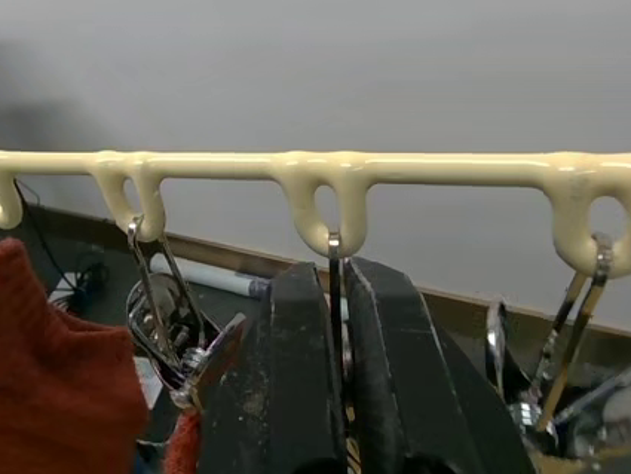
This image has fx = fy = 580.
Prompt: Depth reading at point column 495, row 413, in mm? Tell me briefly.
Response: Roughly 68 millimeters.

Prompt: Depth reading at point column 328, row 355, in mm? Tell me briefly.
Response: Roughly 72 millimeters.

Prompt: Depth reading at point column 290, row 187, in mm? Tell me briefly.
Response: Roughly 113 millimeters.

